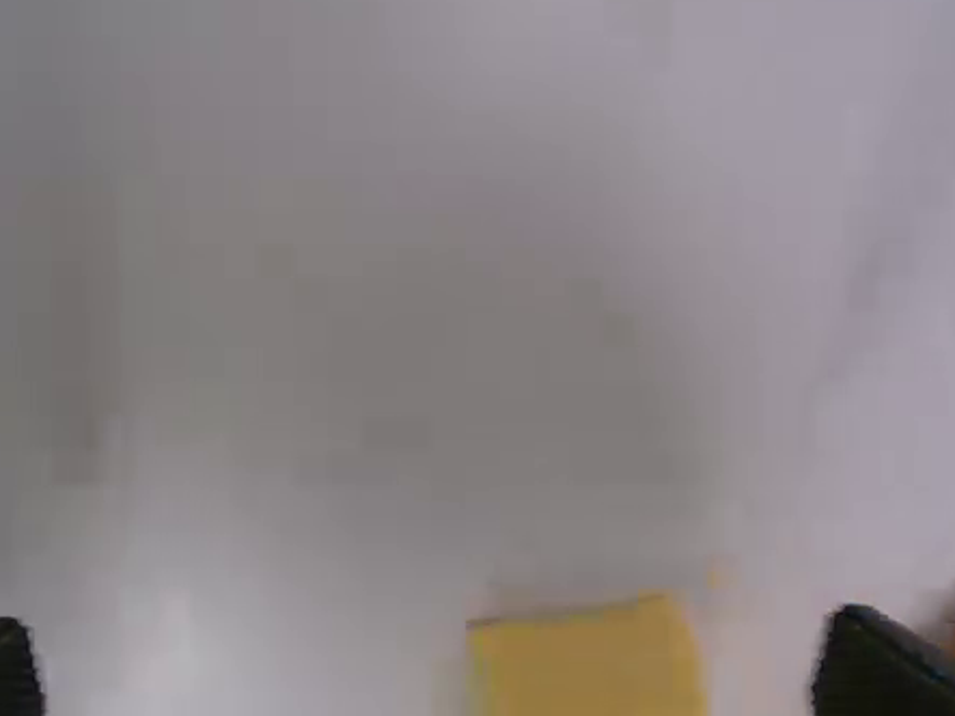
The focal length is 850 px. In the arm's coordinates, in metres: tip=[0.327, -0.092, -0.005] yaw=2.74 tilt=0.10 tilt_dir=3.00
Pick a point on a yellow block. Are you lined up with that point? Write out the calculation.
Yellow block: pixel (591, 697)
Going straight down, the gripper lands at: (399, 515)
Offset right in the picture: about 0.026 m
Offset up in the picture: about -0.026 m
Picture right, in the arm's axes = (cos(yaw), sin(yaw)) = (cos(2.74), sin(2.74)) = (-0.920, 0.391)
Picture up, in the arm's axes = (-sin(yaw), cos(yaw)) = (-0.391, -0.920)
Move = offset right * picture right + offset up * picture up = 0.026 * (-0.920, 0.391) + (-0.026) * (-0.391, -0.920) = (-0.014, 0.034) m
Target = tip + move = (0.327, -0.092) + (-0.014, 0.034) = (0.313, -0.058) m
Distance to move = sqrt((-0.014)^2 + 0.034^2) = 0.037 m
Lined up (within 0.02 m)? 0.037 >= 0.02, so no
